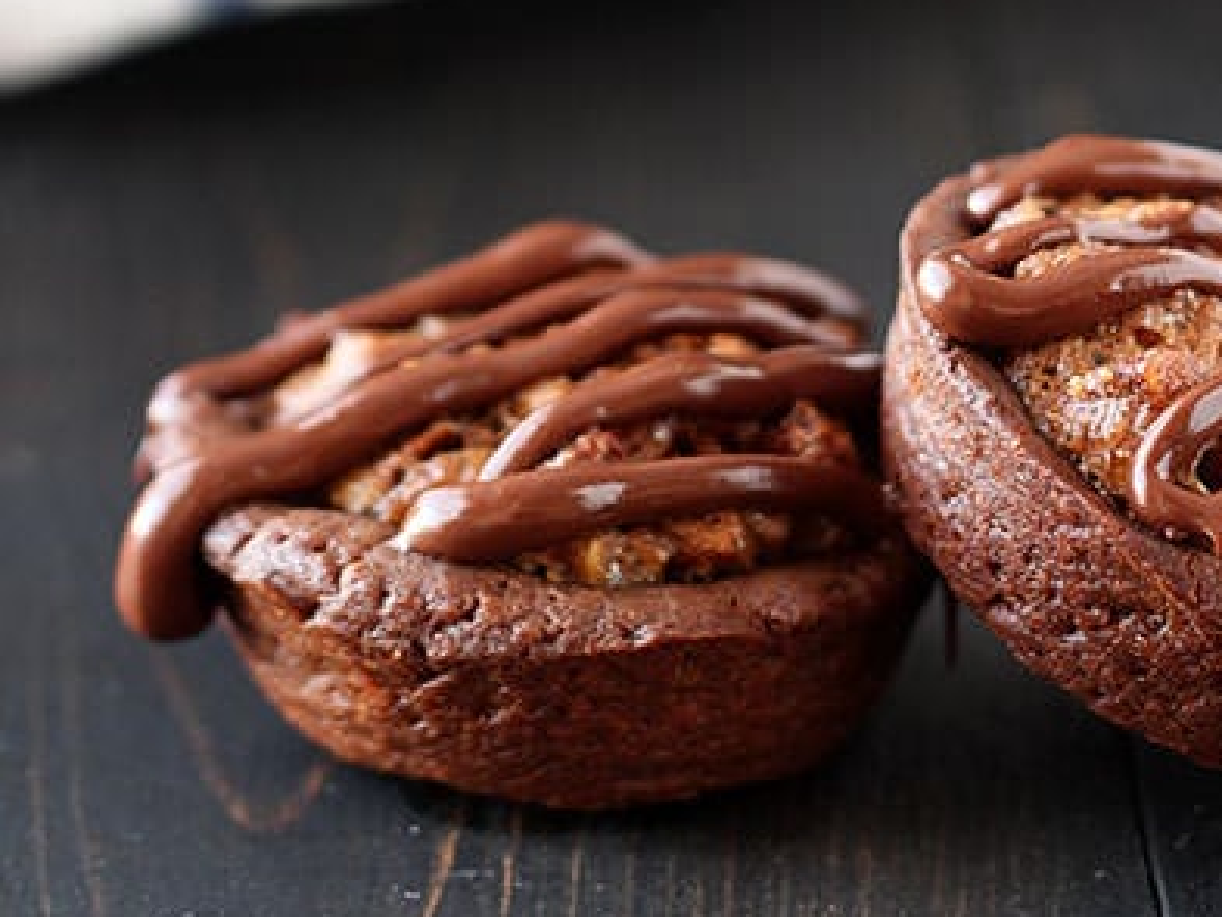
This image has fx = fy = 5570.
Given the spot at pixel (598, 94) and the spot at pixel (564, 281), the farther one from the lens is the spot at pixel (598, 94).
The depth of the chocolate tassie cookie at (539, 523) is 47.2 cm.
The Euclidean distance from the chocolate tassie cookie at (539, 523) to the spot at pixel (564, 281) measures 4.1 cm.
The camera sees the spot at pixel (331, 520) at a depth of 47.9 cm.
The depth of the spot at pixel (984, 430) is 47.0 cm.
